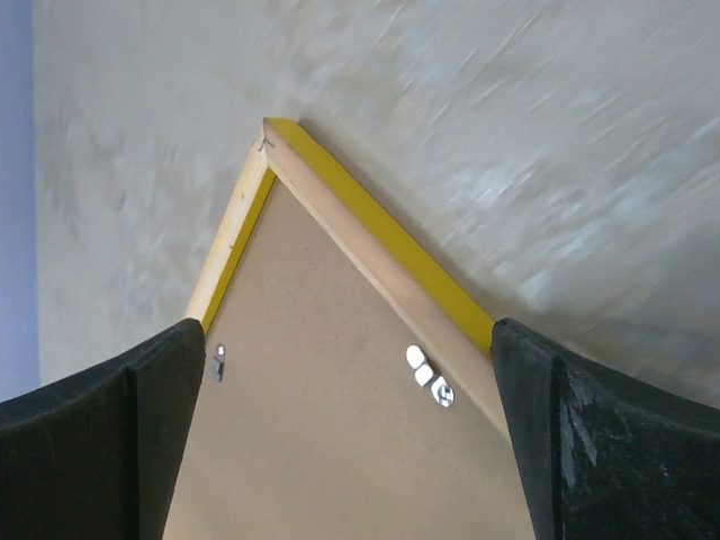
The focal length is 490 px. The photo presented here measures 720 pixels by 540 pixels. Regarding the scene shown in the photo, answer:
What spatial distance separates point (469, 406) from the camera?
172 mm

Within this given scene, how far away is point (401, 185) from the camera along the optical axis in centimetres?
18.7

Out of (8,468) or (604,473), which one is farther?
(604,473)

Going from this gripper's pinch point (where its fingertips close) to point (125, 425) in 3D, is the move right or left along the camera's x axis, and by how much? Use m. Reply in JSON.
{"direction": "left", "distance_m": 0.044}

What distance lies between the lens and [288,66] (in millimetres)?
222

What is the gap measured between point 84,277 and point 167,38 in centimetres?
23.3

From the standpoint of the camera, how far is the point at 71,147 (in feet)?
1.342

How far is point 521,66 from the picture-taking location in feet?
0.498

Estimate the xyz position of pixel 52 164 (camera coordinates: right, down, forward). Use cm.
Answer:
(-28.4, -9.7, 44.5)

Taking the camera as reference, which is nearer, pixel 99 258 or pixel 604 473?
pixel 604 473

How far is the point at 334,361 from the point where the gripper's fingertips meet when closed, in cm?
7.3

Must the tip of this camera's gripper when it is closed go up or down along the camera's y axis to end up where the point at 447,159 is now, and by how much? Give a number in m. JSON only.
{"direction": "up", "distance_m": 0.057}

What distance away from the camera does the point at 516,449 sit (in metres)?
0.130

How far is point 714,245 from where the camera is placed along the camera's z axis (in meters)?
0.124

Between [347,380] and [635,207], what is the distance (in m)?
0.131

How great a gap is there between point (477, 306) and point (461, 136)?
0.192 ft

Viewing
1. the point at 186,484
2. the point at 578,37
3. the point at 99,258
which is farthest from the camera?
the point at 99,258

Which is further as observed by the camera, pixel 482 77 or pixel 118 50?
pixel 118 50

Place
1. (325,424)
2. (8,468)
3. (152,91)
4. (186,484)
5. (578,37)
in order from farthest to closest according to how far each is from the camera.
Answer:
(186,484) → (152,91) → (325,424) → (578,37) → (8,468)

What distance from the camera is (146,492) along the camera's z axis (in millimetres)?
106

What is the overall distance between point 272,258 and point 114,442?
150 mm

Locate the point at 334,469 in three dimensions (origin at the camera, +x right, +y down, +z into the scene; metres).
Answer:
(-0.012, 0.094, 0.227)

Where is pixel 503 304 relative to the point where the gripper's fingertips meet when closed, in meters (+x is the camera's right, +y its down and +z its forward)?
(0.052, -0.006, 0.015)

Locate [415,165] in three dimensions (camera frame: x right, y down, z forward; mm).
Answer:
(20, -38, 182)

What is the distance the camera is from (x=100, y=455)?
87 mm

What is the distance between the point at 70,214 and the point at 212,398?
9.78 inches

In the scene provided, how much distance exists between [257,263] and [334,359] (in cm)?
6.6
